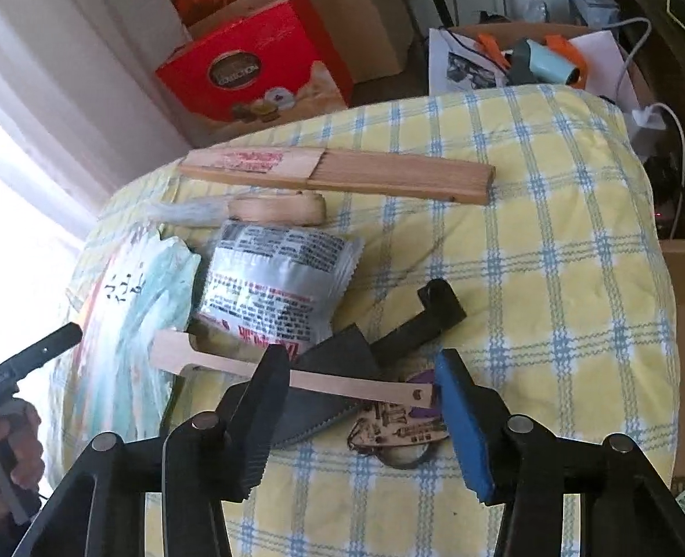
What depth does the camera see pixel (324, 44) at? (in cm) Its depth is about 51.3 centimetres.
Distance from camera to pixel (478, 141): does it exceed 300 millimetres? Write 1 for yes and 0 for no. 0
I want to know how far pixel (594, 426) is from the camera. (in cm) Somewhere near 11.0 centimetres.
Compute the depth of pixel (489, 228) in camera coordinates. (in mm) 175 millimetres or so.
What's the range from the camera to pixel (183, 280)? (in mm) I'd say 222 millimetres.
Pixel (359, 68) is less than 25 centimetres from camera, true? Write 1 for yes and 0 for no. 0
